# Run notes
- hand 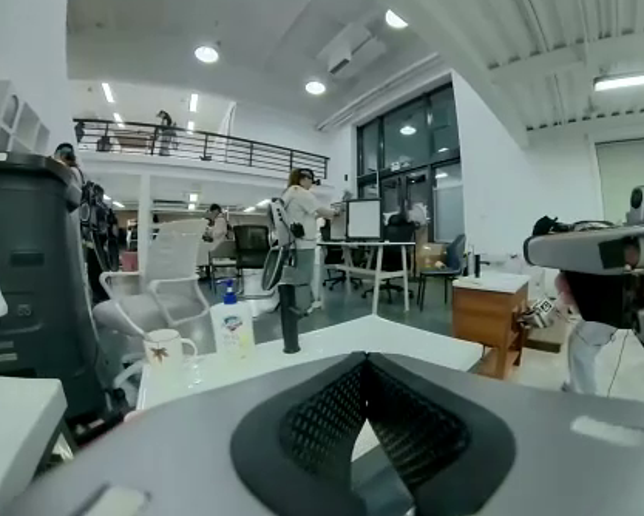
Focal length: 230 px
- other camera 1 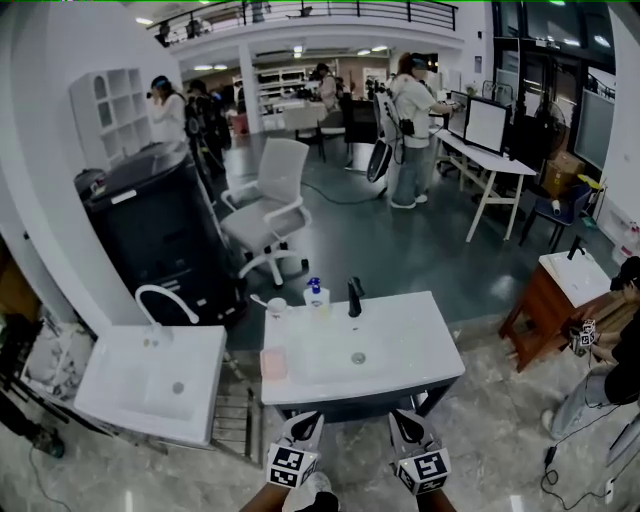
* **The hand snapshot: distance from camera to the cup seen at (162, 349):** 1.3 feet
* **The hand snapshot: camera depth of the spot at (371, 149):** 20.7 feet
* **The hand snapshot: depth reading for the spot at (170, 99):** 16.3 feet
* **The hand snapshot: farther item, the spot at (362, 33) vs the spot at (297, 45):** the spot at (297, 45)
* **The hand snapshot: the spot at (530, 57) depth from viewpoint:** 4.0 feet
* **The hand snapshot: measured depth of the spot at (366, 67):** 15.5 feet
